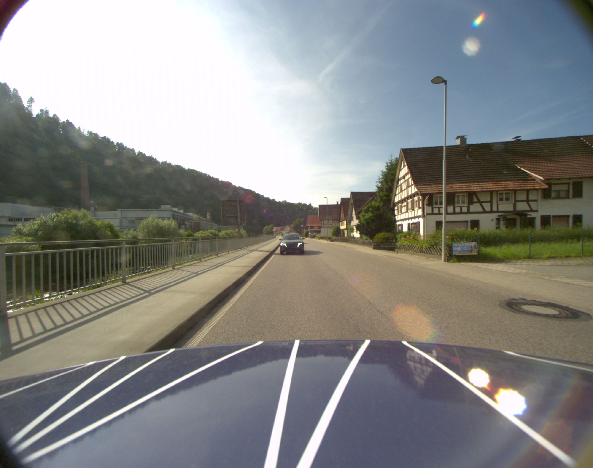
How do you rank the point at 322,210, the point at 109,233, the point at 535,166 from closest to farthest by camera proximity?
the point at 535,166
the point at 109,233
the point at 322,210

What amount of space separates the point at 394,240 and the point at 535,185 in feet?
37.1

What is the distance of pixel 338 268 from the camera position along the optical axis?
9.96m

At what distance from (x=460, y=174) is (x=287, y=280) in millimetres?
20193

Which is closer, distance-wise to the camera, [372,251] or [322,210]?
[372,251]

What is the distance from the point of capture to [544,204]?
16733 mm

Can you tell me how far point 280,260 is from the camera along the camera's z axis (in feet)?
44.1

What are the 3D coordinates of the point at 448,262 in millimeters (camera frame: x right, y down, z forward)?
(6652, 1152, 9148)

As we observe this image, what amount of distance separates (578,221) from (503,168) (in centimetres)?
654

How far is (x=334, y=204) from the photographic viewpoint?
66.5 m

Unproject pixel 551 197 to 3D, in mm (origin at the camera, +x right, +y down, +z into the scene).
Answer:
(20463, -3117, 16784)

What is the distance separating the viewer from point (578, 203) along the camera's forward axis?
53.6 feet

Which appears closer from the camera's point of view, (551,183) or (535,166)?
(551,183)

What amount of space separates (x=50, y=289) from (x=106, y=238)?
42.1 meters

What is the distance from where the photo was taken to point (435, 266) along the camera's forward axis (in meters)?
9.25

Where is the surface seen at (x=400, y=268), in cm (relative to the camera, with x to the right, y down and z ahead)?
(470, 146, 953)

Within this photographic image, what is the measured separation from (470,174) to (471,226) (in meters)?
4.87

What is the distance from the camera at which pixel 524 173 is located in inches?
704

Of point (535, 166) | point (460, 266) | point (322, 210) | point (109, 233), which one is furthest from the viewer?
point (322, 210)

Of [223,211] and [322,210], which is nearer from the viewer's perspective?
[223,211]

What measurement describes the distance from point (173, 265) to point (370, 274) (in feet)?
25.7

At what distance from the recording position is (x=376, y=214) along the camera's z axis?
830 inches

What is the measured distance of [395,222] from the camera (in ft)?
72.1
